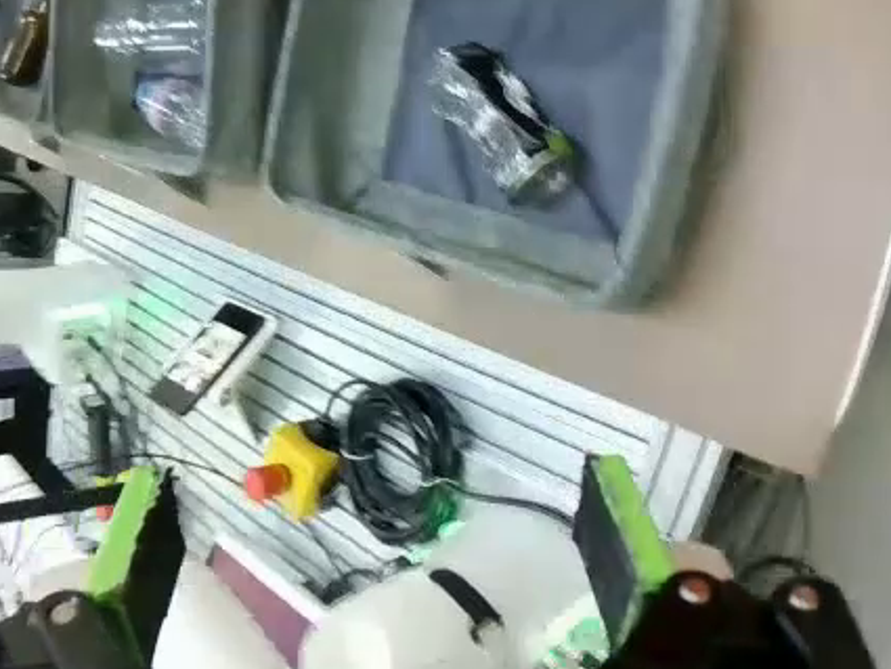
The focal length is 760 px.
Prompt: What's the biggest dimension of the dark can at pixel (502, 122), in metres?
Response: 0.121 metres

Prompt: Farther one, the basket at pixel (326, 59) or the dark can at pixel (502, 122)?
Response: the basket

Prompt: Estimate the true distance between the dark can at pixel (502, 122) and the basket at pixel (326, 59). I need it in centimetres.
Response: 16.3 centimetres

